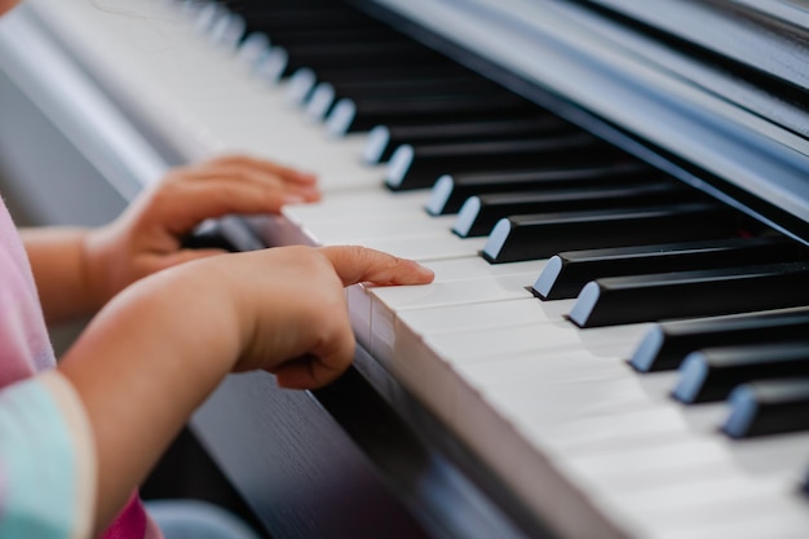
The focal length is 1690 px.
how long is the black piano key near (x=657, y=261)
Roughly is fine.
Looks like 7 cm.
How far is the black piano key near (x=657, y=261) from the white piano key near (x=533, y=340)? Roughly is fine.
I'd say 6 cm.
At what distance from the camera does the white piano key near (x=533, y=340) appear? Roughly is fine.
43 cm from the camera.
